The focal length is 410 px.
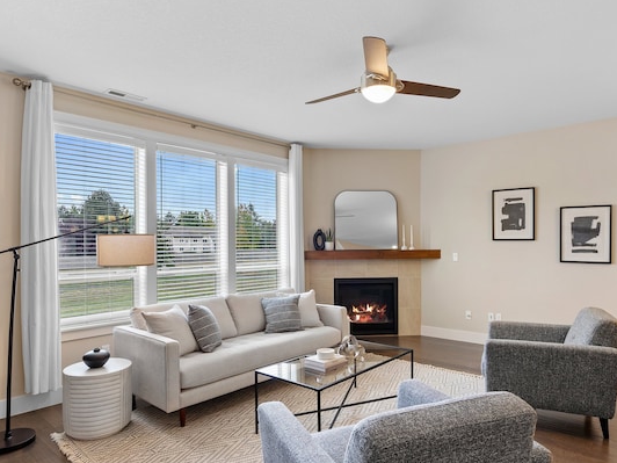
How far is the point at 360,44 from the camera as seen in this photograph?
2895mm

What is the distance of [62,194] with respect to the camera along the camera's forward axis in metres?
3.70

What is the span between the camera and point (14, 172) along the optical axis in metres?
3.40

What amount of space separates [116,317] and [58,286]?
2.22 feet

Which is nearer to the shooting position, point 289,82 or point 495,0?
point 495,0

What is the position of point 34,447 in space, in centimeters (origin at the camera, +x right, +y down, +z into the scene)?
(-184, 145, 274)

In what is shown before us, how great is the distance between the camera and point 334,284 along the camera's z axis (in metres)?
5.92

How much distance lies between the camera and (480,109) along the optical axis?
4296mm

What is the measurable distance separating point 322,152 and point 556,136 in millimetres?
2981

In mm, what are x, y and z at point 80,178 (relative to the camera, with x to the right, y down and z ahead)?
(-2095, -487, 3830)

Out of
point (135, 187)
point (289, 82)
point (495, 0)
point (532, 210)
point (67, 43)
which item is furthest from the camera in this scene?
point (532, 210)

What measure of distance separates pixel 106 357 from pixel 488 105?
13.5ft

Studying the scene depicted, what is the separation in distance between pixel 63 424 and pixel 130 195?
2129mm

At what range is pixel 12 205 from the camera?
3.37 meters

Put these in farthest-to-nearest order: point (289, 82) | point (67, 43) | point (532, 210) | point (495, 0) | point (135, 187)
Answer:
point (532, 210) → point (135, 187) → point (289, 82) → point (67, 43) → point (495, 0)

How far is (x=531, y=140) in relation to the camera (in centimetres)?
513

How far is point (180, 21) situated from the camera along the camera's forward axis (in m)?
2.60

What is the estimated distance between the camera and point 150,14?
2519 millimetres

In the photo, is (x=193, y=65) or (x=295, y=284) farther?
(x=295, y=284)

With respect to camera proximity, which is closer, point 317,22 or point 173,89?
point 317,22

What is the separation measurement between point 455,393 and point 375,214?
2965 millimetres

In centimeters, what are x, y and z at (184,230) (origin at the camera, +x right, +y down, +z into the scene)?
(-139, -1, 464)

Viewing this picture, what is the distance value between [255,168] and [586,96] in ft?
12.1
